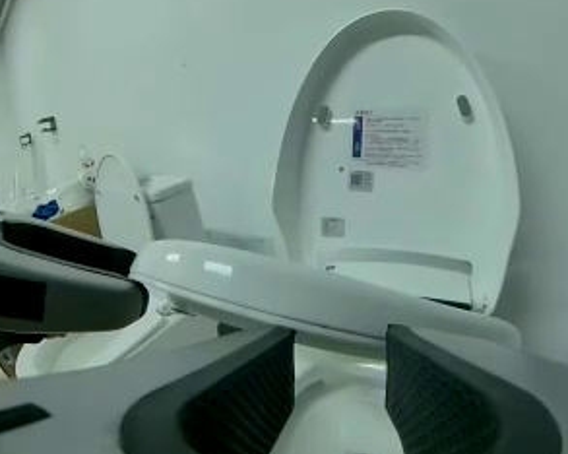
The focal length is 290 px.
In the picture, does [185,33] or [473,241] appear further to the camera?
[185,33]

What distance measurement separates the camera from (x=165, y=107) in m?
0.975

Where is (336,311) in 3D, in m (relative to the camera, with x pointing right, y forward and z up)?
(0.020, 0.116, -0.034)

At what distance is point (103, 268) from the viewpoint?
8.03 inches

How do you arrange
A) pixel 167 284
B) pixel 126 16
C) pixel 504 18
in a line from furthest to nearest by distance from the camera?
pixel 126 16 → pixel 504 18 → pixel 167 284

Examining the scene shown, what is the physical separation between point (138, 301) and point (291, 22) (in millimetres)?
689

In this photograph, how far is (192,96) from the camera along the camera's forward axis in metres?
0.875

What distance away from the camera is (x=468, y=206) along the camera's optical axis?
435 mm

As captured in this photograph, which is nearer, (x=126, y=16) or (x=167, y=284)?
(x=167, y=284)

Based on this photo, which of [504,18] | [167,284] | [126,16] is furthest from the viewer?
[126,16]

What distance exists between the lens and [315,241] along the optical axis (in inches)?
23.90

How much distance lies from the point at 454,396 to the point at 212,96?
0.915m

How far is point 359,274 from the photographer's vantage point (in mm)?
558

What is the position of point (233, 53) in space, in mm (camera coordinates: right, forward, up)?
(-153, 724, 470)

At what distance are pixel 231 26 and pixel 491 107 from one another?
27.12 inches

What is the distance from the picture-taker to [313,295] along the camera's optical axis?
11.8cm

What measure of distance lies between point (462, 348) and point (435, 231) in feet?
1.486

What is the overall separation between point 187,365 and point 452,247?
502mm

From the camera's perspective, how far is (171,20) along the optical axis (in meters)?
0.815

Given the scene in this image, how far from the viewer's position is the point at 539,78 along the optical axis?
354 millimetres

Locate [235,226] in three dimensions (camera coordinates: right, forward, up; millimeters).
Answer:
(-162, 989, 2)

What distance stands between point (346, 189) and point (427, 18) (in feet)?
1.135
